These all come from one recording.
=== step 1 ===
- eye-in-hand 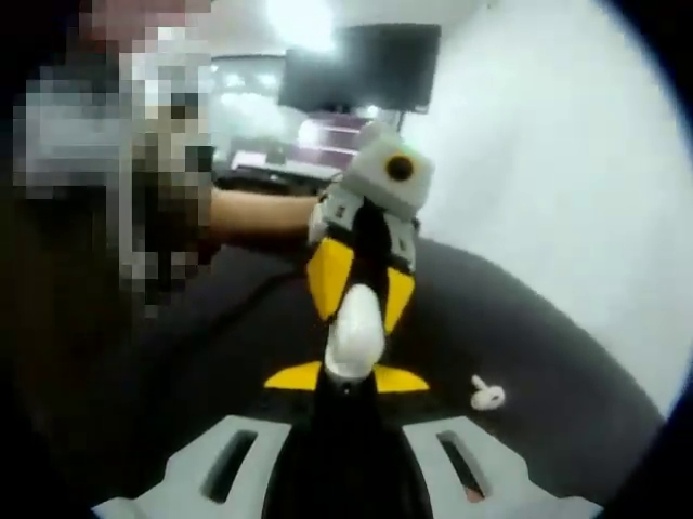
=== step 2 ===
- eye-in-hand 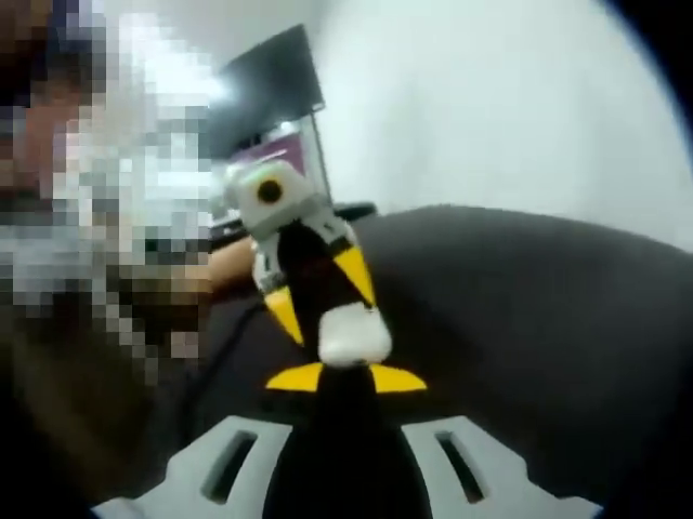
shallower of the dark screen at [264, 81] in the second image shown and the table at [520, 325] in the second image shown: the table
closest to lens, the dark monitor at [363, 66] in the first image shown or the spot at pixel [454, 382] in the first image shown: the spot at pixel [454, 382] in the first image shown
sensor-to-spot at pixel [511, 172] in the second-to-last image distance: 58.1cm
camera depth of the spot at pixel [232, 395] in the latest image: 11.8cm
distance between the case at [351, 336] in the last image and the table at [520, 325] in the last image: 11.8cm
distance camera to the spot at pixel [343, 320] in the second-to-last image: 10.5cm
